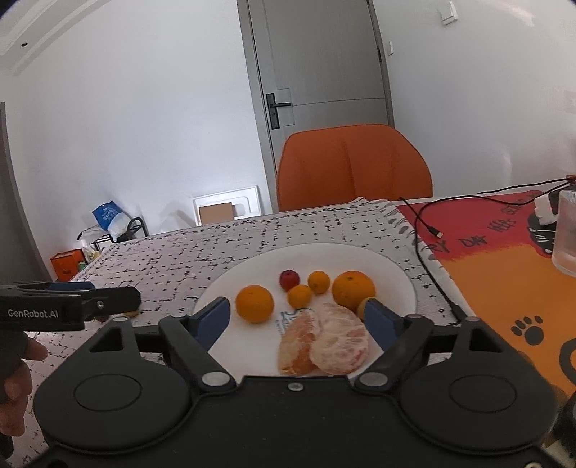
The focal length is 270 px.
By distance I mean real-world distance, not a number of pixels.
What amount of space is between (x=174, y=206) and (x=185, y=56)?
3.543 ft

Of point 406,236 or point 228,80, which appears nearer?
point 406,236

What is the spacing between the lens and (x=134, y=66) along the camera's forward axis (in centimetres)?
135.5

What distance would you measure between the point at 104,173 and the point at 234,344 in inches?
83.23

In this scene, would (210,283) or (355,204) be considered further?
(355,204)

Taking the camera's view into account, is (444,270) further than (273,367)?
Yes

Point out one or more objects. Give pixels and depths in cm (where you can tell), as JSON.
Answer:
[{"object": "white plate", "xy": [395, 274], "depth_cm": 24.9}, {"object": "red fruit", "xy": [289, 279], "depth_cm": 29.6}, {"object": "orange chair", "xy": [355, 163], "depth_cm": 80.4}, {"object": "black cable", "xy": [421, 260]}, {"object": "small brown fruit", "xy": [361, 306]}, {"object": "clear glass", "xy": [567, 234]}]

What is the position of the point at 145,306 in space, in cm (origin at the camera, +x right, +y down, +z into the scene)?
(-20.3, 9.3, 31.4)

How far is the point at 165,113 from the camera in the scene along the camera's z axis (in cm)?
153.0

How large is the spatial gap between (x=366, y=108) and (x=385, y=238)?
4.845 feet

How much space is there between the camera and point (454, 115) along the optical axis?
2.921 feet

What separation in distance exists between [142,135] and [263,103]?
888mm

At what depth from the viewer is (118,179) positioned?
169.8 cm

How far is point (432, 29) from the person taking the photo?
0.79 metres

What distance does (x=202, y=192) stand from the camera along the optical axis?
176.9 cm

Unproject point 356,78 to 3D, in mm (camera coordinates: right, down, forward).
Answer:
(388, -1020, 1478)

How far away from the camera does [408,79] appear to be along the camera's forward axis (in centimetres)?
120.1

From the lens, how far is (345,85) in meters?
1.50
